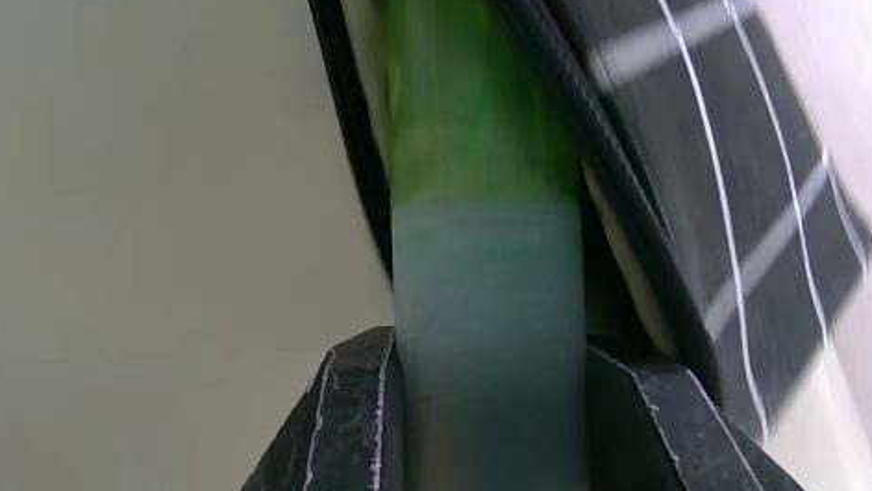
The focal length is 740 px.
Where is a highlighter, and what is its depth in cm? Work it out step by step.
Location: (485, 295)
Edges: (399, 341), (586, 334)
Apparent span = √((586 − 399)² + (341 − 334)²) = 187 px
True span ≈ 2.2 cm
Distance from the camera = focal length × true span / apparent span = 740 × 2.2 / 187 = 8.7 cm
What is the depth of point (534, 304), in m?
0.087
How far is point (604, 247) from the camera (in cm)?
9.0
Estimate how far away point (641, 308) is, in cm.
8.8
